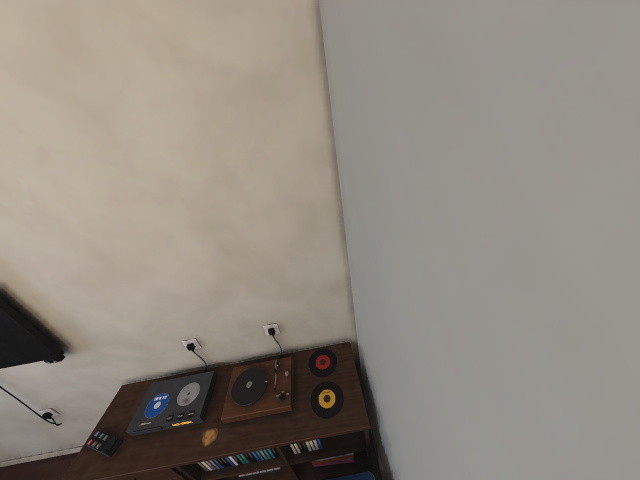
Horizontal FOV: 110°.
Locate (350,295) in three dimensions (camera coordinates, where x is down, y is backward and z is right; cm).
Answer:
(31.4, -127.3, 17.3)

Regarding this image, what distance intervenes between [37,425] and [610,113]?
2908 millimetres

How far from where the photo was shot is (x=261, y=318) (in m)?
1.291

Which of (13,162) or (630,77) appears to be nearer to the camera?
(630,77)

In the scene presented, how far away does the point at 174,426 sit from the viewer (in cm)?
116.0

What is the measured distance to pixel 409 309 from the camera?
394 mm

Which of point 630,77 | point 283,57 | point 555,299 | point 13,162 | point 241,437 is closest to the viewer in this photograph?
point 630,77

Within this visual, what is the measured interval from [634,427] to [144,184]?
1183 mm

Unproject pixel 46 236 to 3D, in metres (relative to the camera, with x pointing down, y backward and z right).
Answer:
(-0.015, -0.942, -1.146)

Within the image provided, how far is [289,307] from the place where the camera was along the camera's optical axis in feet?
4.172

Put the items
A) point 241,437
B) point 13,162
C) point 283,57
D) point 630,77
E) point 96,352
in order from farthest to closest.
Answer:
point 96,352, point 241,437, point 13,162, point 283,57, point 630,77

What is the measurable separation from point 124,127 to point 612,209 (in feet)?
3.706

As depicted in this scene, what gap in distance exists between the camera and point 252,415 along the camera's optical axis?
1.136m

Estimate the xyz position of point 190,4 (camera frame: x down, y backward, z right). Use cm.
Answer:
(-68.8, -65.6, -37.8)

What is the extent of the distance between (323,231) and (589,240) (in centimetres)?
95.4

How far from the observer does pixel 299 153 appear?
34.75 inches

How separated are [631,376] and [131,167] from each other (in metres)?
1.184

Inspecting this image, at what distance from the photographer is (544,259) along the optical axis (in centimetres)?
13.9

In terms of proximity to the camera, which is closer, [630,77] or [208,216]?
[630,77]

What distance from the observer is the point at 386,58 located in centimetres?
30.3

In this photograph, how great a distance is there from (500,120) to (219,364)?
175.1 cm

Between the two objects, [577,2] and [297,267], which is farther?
[297,267]

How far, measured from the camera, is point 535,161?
0.134 m
